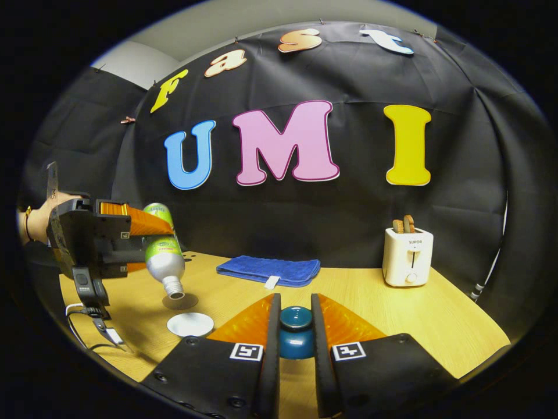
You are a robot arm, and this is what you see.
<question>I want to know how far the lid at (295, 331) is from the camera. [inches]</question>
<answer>Around 3.7 inches.</answer>
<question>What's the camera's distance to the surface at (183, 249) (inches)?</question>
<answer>Around 38.3 inches.</answer>
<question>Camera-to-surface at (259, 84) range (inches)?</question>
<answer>Around 25.2 inches.</answer>
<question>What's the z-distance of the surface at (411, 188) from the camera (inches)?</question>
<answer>Around 18.9 inches.</answer>
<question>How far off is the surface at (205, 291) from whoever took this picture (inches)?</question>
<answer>Around 19.3 inches.</answer>
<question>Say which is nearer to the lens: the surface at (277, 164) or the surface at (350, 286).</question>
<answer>The surface at (350, 286).</answer>
